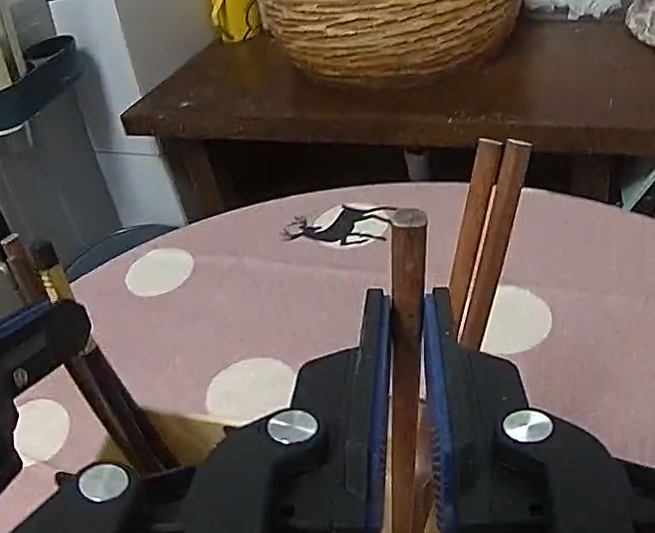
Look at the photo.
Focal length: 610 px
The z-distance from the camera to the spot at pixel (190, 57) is 105.6 centimeters.
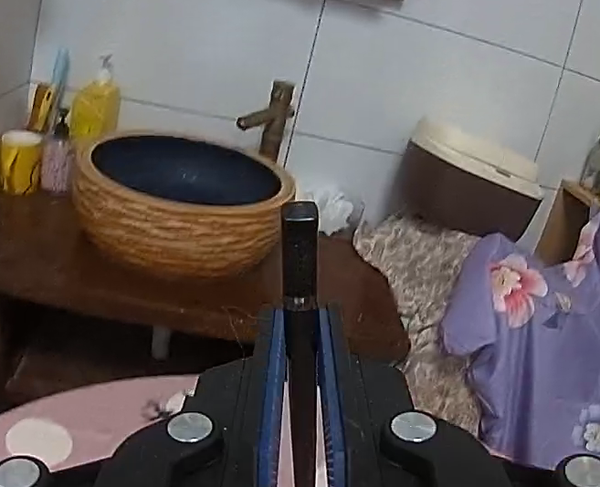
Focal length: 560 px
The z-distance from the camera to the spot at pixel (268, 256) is 104.2 centimeters.
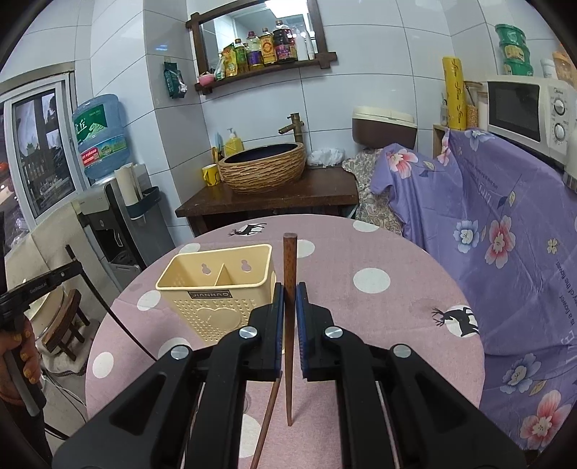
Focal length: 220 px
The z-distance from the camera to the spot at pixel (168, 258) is 58.2 centimeters.
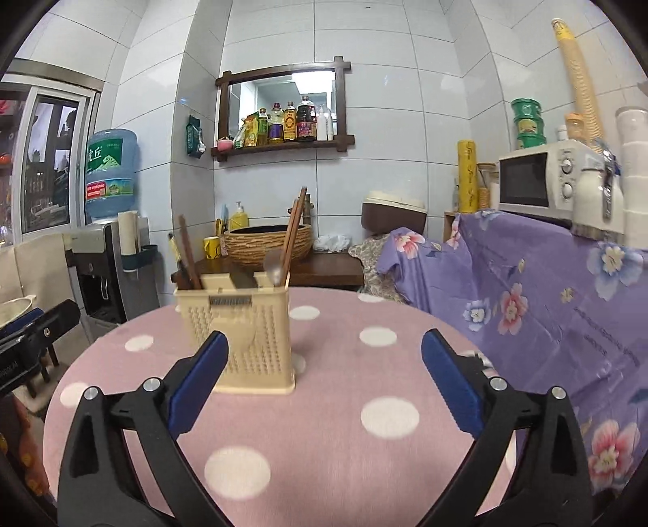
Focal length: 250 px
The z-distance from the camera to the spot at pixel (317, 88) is 114.2 centimeters.
